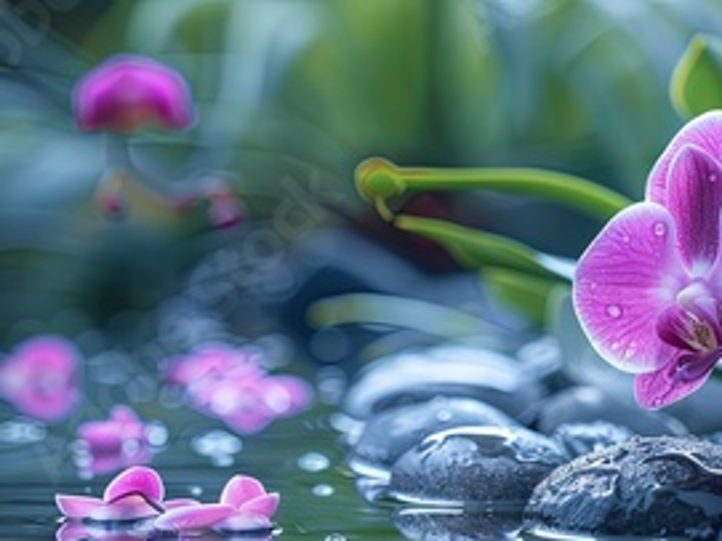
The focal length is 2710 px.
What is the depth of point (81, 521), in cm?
90.2
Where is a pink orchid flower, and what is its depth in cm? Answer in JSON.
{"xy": [688, 286], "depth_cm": 82.5}
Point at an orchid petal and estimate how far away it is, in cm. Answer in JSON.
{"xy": [630, 286], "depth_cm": 83.1}
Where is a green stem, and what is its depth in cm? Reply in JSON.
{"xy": [496, 179], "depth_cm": 99.1}
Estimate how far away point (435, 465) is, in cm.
96.8
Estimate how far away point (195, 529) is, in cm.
89.3
